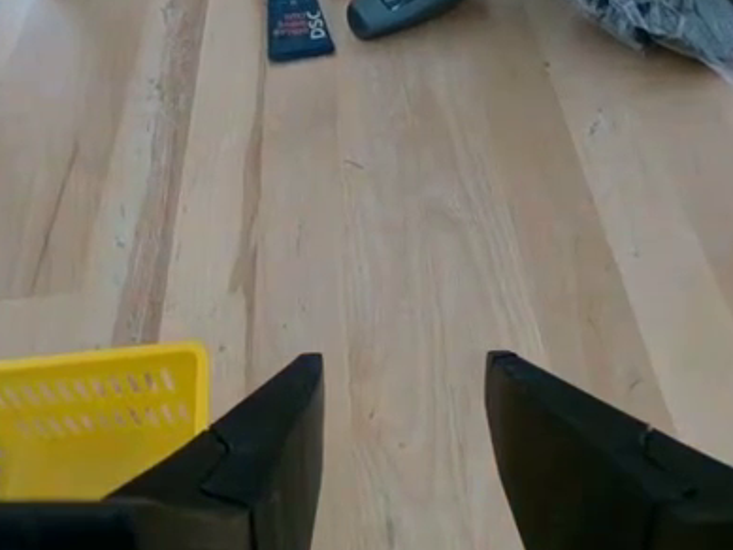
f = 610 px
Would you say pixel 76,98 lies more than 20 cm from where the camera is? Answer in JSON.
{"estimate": true}
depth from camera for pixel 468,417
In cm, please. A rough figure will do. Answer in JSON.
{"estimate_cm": 27}
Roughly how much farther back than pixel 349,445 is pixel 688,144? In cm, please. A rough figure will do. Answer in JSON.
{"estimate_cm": 10}
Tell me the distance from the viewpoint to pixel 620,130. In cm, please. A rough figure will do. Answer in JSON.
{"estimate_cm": 37}
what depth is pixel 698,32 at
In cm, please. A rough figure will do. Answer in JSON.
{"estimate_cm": 38}
